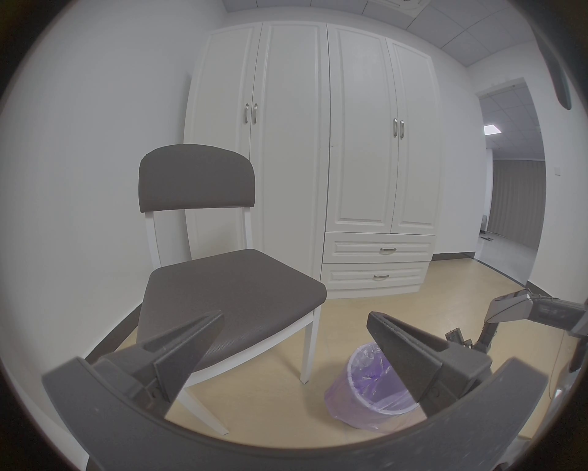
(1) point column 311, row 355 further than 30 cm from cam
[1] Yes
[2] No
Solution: 1
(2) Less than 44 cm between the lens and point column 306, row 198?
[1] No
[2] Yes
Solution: 1
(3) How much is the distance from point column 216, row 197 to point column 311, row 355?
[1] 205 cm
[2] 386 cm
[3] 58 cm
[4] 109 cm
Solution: 3
